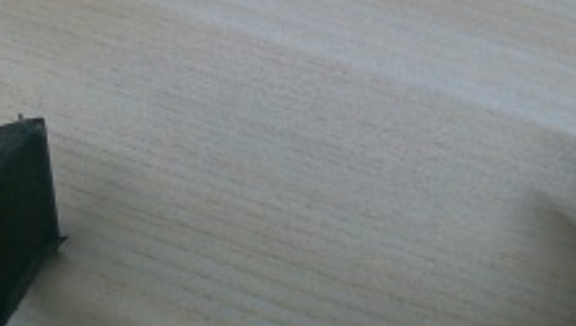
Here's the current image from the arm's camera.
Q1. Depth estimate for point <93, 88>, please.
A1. It's about 11.0 cm away.

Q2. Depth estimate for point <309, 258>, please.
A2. Estimated at 9.9 cm.

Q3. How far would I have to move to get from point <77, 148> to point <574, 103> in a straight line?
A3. 9.5 cm or so.

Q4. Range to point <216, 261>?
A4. Maybe 9.8 cm.

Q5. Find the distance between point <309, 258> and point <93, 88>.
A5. They're about 5.3 cm apart.

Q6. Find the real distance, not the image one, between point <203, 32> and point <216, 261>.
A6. Best guess: 4.7 cm.

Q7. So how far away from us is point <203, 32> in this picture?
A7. Depth: 11.5 cm.

